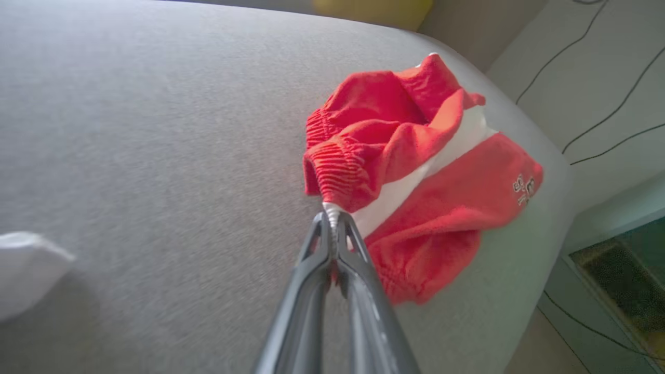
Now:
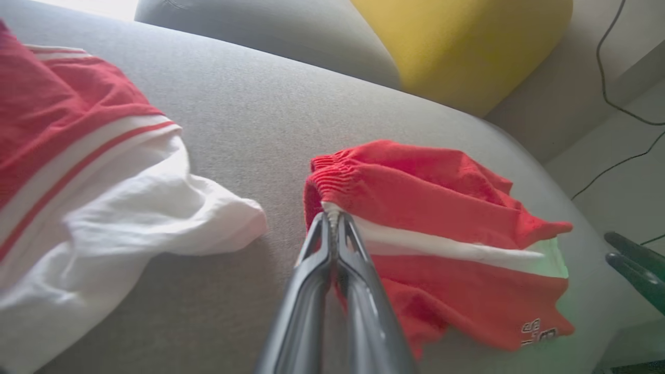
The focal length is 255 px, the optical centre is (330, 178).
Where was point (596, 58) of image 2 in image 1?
out of view
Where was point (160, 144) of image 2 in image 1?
out of view
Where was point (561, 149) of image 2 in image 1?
[500, 51]
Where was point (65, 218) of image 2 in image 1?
out of view
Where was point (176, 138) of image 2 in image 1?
out of view
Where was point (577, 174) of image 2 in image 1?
[519, 74]
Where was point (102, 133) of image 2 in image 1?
out of view
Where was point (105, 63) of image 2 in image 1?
out of view
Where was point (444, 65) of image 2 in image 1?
out of view
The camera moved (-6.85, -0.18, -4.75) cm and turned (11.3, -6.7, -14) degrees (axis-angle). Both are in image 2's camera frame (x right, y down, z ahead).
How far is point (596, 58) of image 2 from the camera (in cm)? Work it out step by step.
In image 1: out of view, so can't triangulate
Estimated depth ~ 57.0 cm
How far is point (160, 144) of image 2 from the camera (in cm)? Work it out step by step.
In image 1: out of view, so can't triangulate
Estimated depth ~ 15.6 cm
